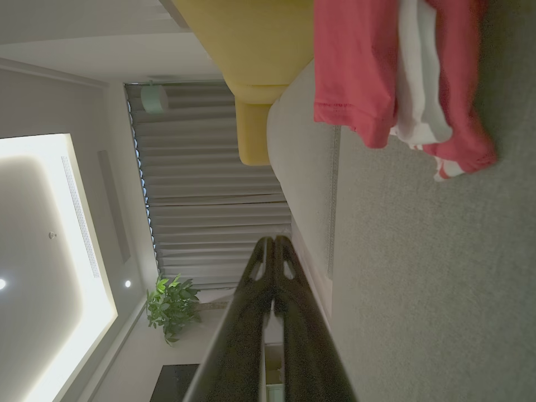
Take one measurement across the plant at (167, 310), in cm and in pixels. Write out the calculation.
Actual size ≈ 58.2 cm
Opposite edges: (147, 313), (196, 308)
Apparent size = √((196 - 147)² + (313 - 308)²) = 49 px
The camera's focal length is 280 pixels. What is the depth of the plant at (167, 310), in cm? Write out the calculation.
Distance = focal length × actual size / apparent size = 280 × 58.2 / 49 = 332.6 cm
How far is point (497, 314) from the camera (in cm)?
13.0
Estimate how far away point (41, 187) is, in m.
2.191
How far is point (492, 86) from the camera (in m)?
0.126
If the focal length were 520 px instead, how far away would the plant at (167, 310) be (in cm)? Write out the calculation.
Distance = focal length × actual size / apparent size = 520 × 58.2 / 49 = 617.6 cm
